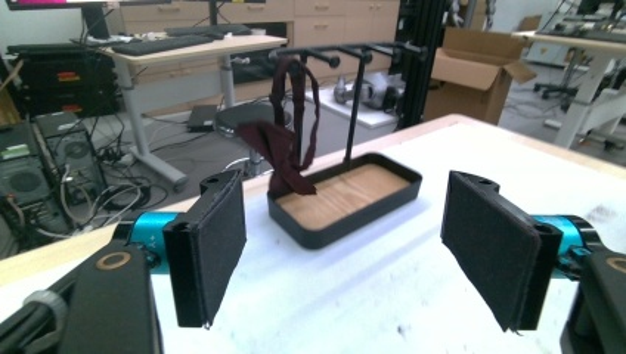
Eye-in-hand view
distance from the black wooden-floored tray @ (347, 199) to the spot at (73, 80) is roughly 2.52 meters
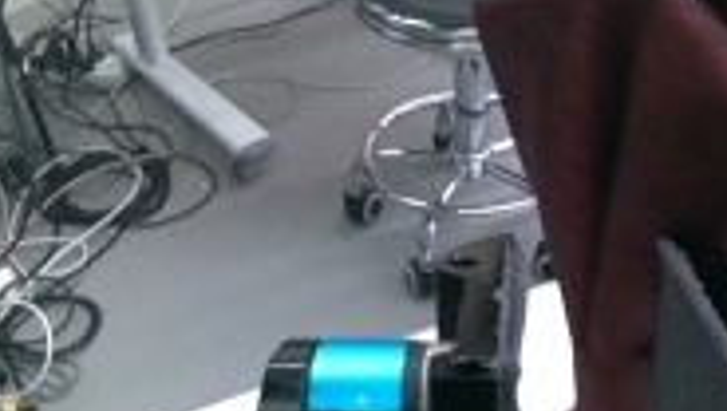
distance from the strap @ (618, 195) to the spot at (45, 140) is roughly 1.49 meters
